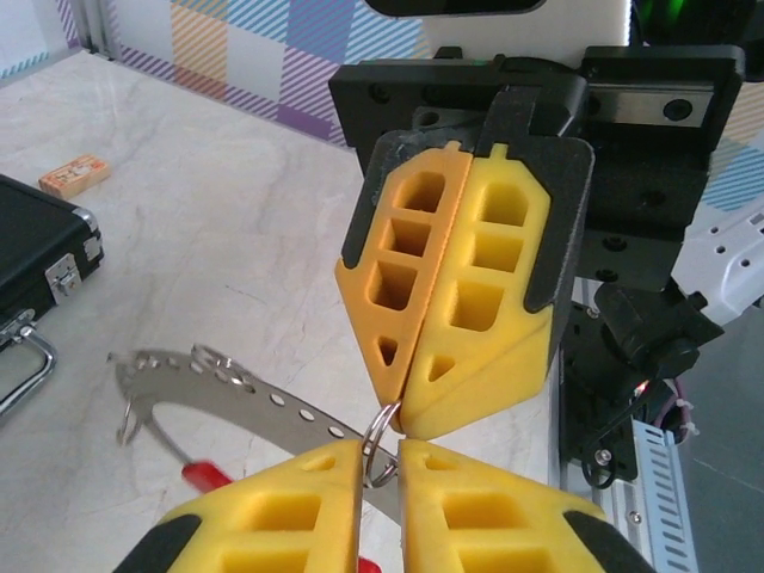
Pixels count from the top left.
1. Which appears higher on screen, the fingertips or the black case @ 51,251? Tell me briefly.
The black case @ 51,251 is higher in the shot.
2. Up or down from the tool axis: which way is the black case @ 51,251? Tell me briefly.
The gripper should go down.
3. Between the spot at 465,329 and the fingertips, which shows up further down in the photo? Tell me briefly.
In the photo, the fingertips appear further down.
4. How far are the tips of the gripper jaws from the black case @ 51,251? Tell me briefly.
approx 37 centimetres
